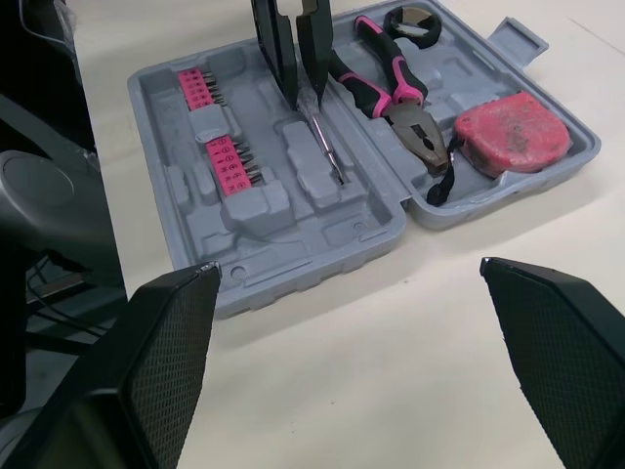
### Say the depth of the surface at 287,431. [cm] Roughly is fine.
16 centimeters.

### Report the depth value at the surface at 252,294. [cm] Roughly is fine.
18 centimeters.

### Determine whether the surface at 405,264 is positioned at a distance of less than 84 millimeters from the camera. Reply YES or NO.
NO.

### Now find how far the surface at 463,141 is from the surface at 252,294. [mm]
157 millimeters.

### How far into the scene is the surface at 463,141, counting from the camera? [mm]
234 millimeters.

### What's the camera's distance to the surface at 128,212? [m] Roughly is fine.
0.23 meters.

